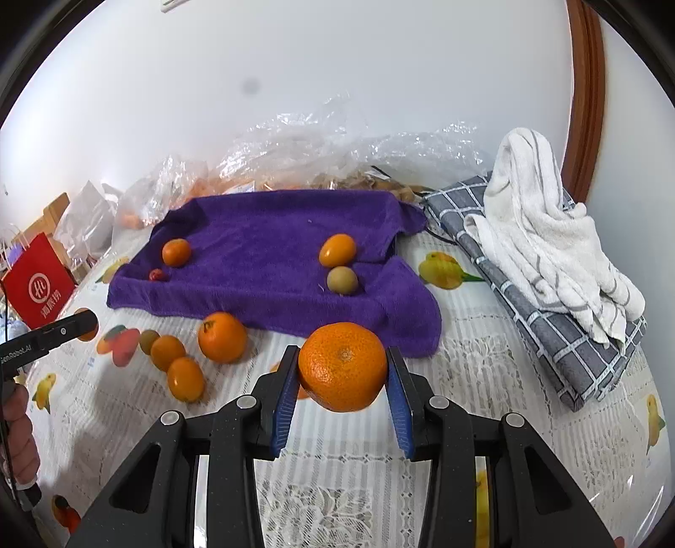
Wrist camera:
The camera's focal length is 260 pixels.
I'd like the distance from the camera to pixel x=444, y=403. I need it in millimetres. Answer in JSON.

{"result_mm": 76}

Which one is deeper in the image, pixel x=464, y=377 or pixel x=459, y=218? Answer in JSON.

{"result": "pixel x=459, y=218"}

Pixel x=212, y=375 is how far from the camera? I need it in millimetres. Answer in JSON.

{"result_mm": 191}

Next, the distance between pixel x=212, y=375 and pixel x=257, y=471. I need it in millimetres. Answer in JSON.

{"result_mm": 90}

distance from camera to pixel x=392, y=495? I need it in millimetres. Answer in JSON.

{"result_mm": 122}

